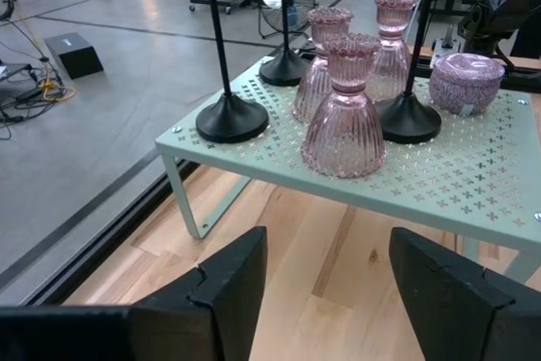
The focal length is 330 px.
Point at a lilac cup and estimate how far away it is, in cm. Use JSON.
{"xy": [468, 74], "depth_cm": 29.1}
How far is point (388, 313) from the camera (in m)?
0.31
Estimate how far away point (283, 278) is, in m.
0.34
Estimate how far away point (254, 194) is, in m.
0.44
